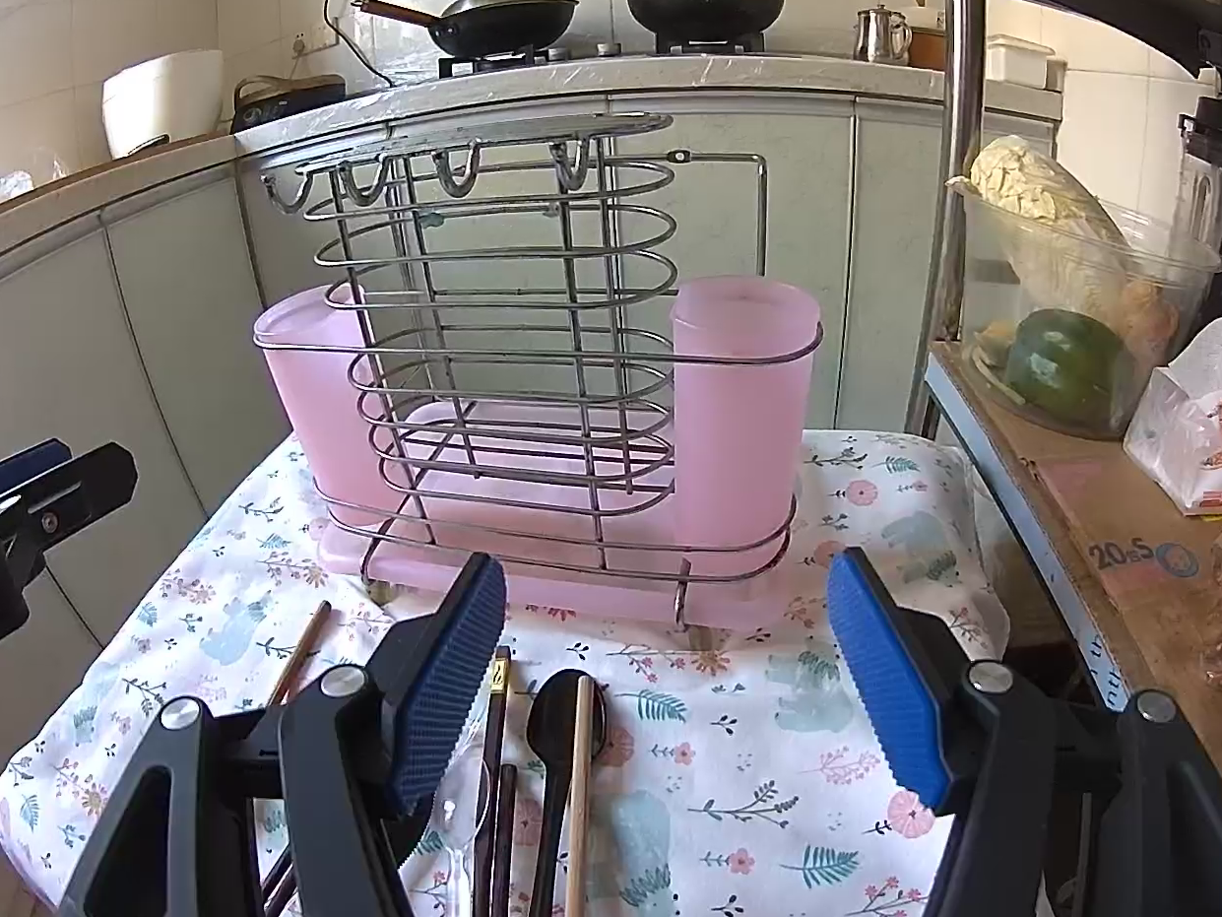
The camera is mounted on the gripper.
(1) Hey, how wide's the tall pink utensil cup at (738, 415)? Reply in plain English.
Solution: Probably around 5.3cm.
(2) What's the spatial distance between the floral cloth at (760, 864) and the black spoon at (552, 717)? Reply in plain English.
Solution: They're about 11.3cm apart.
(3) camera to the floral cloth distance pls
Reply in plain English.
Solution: The camera is 18.6cm from the floral cloth.
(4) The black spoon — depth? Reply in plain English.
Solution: The camera is 24.5cm from the black spoon.
